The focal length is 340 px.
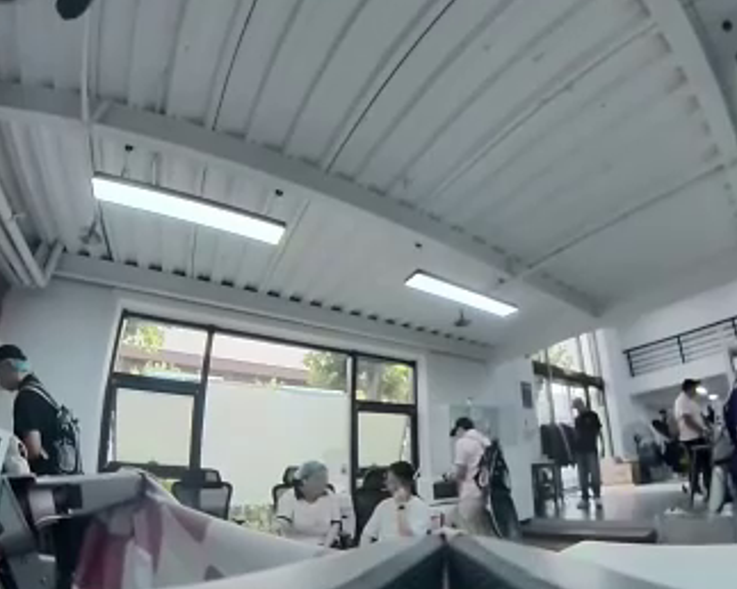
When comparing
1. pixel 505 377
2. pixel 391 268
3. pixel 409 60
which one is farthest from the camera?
pixel 505 377

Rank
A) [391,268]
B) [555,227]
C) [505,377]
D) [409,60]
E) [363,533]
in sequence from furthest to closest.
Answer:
1. [505,377]
2. [391,268]
3. [555,227]
4. [363,533]
5. [409,60]

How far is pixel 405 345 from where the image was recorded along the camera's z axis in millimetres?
4495

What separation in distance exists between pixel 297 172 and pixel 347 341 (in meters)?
2.438

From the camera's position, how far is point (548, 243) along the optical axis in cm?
274.6

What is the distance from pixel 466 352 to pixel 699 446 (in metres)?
3.392

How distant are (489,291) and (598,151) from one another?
1928 millimetres

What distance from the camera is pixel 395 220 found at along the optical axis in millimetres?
2434

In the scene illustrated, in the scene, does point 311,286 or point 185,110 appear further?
point 311,286

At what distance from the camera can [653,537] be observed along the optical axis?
6.733ft

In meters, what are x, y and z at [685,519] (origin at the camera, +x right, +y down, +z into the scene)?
(2.893, 2.017, 1.848)

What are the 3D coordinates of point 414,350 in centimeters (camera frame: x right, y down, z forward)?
(60.3, 74.8, 457.7)

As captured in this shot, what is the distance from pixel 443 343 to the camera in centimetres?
464.8

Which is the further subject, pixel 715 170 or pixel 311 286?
pixel 311 286

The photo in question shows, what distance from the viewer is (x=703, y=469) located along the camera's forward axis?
240.8cm

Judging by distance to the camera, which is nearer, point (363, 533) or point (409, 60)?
point (409, 60)

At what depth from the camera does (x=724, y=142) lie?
4.542 feet

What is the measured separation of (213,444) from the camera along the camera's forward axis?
10.724 feet

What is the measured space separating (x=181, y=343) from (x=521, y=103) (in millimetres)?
3674

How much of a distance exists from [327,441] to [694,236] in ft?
14.454

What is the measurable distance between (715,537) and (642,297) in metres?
2.680

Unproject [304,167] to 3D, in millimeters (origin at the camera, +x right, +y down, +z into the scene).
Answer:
(-415, -801, 2231)

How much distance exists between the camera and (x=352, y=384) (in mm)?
4190
